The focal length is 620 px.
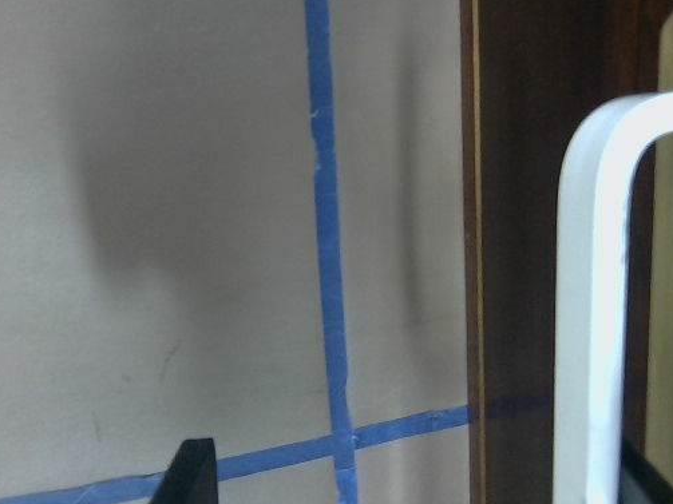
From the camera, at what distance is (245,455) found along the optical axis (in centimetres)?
27.5

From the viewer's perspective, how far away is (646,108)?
4.94 inches

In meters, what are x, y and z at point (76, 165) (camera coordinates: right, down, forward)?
(-0.098, -0.033, 0.235)

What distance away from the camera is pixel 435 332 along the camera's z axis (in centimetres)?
29.1

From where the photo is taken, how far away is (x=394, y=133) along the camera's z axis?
268mm

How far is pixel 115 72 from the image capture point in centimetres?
23.3

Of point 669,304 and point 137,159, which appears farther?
point 137,159

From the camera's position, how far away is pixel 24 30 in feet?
0.729

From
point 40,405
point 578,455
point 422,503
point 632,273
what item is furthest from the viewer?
point 422,503

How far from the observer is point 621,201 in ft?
0.412

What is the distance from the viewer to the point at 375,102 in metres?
0.263

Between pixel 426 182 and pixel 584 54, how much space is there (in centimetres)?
9.9

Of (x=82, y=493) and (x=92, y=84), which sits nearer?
(x=92, y=84)

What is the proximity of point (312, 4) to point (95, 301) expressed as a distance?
0.481 feet

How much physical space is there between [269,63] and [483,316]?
14.3 centimetres

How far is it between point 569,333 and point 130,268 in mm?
174

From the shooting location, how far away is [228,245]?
257 mm

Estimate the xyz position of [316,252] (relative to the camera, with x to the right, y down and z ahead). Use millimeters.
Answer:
(-9, 0, 268)

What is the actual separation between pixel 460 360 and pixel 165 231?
0.489 ft

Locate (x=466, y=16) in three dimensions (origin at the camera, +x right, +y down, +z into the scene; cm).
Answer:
(5.5, -10.1, 26.0)

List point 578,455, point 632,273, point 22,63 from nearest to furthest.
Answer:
point 578,455, point 632,273, point 22,63

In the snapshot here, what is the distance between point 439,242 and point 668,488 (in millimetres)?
173

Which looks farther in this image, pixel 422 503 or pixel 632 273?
pixel 422 503
